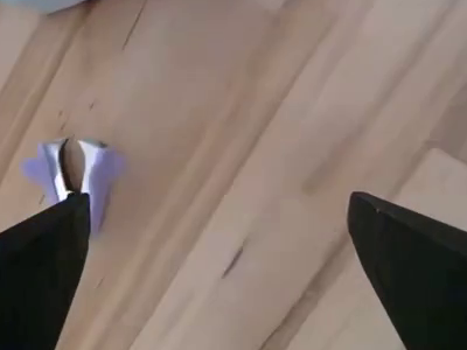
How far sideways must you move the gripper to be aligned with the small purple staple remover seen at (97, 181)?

2.2 in left

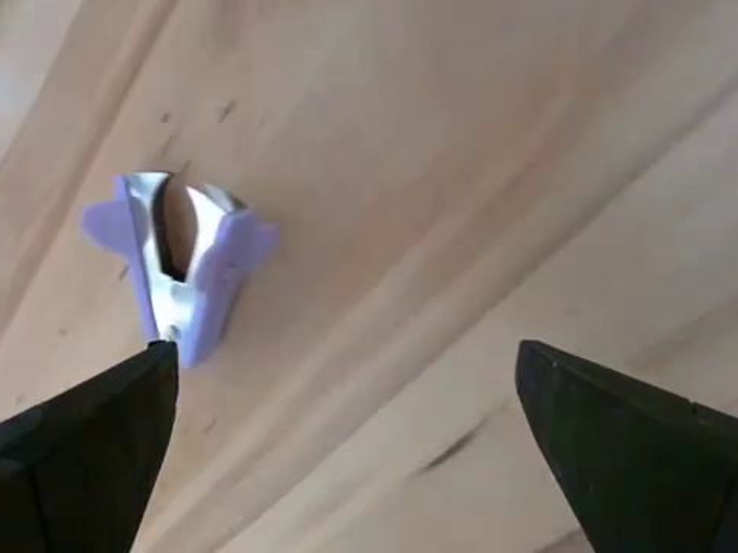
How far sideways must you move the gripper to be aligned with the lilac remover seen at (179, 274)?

1.8 in left

